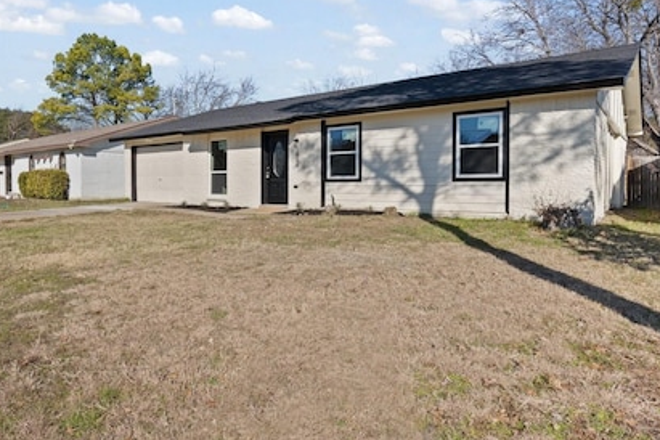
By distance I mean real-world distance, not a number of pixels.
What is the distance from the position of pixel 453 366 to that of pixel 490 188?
332 inches

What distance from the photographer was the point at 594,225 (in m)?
10.7

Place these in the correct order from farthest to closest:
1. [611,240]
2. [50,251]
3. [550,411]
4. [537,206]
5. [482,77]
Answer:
[482,77] → [537,206] → [611,240] → [50,251] → [550,411]

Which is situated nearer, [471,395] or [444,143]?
[471,395]

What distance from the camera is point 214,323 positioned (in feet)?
14.2

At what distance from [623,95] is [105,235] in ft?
47.6

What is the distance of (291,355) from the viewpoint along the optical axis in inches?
145

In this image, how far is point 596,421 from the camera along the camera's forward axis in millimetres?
3049

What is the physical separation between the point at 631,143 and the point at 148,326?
85.3 ft

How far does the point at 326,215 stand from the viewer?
40.5 feet

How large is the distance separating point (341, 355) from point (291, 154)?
11041 mm

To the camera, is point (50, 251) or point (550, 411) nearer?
point (550, 411)

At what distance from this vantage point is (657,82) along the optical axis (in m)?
25.5

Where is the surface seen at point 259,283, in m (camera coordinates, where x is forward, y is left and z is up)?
(5.71, 0.81, -0.71)

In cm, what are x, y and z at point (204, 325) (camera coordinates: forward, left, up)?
(427, 108, -90)

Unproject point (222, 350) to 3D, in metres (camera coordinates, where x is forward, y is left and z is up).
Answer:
(3.72, 0.80, -0.96)

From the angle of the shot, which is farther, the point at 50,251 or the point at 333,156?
the point at 333,156

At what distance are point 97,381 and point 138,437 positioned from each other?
2.50 ft

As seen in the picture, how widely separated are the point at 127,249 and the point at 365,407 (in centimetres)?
606

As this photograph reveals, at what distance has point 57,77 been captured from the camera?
36.5 metres

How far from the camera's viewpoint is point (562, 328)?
4.54 m

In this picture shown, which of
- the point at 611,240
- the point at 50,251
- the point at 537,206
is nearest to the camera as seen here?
the point at 50,251

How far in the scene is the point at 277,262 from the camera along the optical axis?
6.89 meters
